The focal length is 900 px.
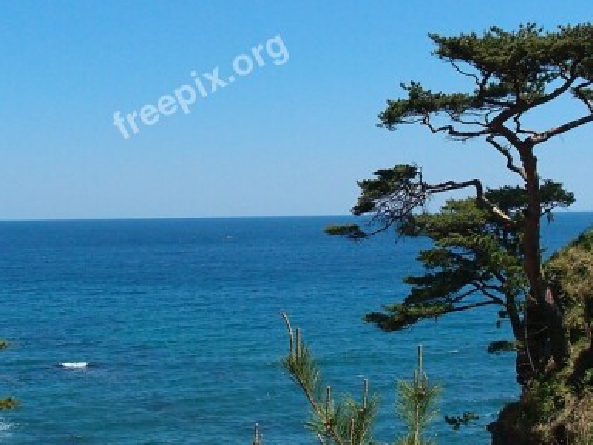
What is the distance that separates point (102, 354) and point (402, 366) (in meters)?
16.9

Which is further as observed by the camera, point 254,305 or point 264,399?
point 254,305

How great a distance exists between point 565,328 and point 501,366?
82.8 ft

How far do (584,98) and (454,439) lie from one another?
1579 cm

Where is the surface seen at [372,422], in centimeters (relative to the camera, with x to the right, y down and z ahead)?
(42, 111, 522)

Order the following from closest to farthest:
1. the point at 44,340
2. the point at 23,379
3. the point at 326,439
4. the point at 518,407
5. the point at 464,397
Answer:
1. the point at 326,439
2. the point at 518,407
3. the point at 464,397
4. the point at 23,379
5. the point at 44,340

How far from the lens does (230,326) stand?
2310 inches

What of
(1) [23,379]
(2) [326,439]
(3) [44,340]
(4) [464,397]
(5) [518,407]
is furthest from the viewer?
(3) [44,340]

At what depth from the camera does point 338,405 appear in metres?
5.36

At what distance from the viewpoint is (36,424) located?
34.9 meters

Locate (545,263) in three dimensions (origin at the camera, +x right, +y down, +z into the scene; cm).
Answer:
(554, 88, 2068)

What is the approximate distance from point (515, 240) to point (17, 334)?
43.6 m

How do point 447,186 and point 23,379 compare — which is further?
point 23,379

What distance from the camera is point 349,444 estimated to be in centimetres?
511

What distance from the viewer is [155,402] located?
124 feet

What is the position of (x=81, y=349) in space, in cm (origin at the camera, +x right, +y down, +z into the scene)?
(-1212, 711, 5084)

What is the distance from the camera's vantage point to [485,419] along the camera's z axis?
106 ft

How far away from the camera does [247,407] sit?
36.6 meters

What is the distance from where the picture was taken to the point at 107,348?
5127 centimetres

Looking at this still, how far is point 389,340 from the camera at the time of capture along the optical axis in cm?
5122

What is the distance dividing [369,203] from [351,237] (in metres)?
0.84

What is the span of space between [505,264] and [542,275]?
5.54 feet

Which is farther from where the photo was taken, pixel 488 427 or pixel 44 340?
pixel 44 340
